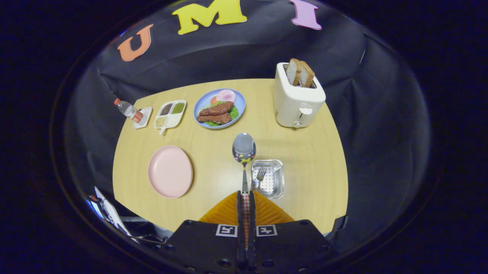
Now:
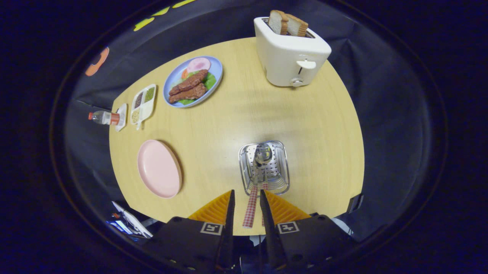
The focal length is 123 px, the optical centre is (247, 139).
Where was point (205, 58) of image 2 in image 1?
[232, 91]
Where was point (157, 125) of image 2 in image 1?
[180, 135]
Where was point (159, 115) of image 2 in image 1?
[184, 128]
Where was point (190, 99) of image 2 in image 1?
[216, 123]
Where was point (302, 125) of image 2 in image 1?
[297, 156]
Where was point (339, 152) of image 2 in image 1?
[326, 179]
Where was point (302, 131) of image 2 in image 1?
[296, 161]
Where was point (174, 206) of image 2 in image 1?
[170, 206]
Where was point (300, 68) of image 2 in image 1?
[301, 114]
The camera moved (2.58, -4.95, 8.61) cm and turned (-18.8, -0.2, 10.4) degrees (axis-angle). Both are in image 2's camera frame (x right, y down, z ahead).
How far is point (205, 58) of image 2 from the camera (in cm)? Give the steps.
In image 1: (232, 91)
Lens distortion: too large to triangulate
Depth ≈ 28.6 cm
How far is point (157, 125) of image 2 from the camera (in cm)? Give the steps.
In image 1: (180, 135)
Lens distortion: too large to triangulate
Depth ≈ 31.8 cm
